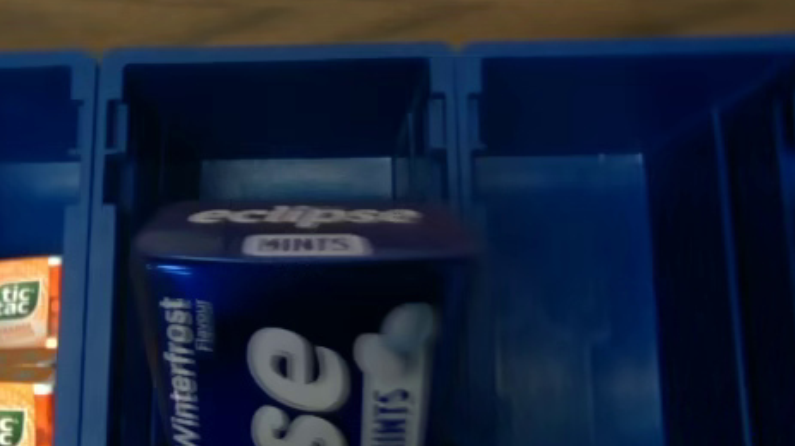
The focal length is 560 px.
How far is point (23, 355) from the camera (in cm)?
19.9
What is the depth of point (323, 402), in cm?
6.5
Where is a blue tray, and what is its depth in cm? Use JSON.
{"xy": [450, 67], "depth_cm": 15.4}
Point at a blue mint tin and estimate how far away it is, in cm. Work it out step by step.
Location: (308, 376)
Edges: (157, 383), (444, 385)
Apparent span = sqrt((444 - 157)**2 + (385 - 383)**2) = 287 px
Actual span ~ 3.3 cm
Distance from the camera = focal length * actual span / apparent span = 560 * 3.3 / 287 = 6.4 cm
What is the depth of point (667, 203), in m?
0.21
